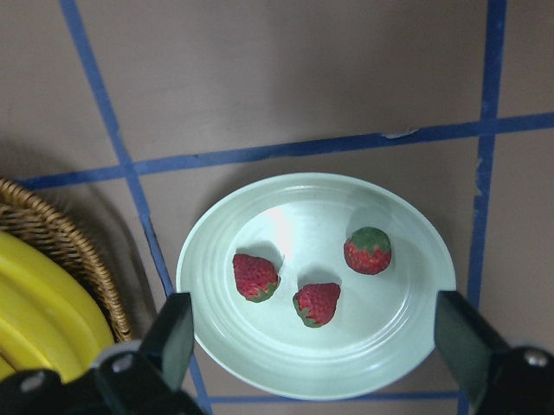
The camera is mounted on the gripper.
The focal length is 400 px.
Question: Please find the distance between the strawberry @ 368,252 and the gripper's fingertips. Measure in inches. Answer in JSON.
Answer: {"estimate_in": 4.3}

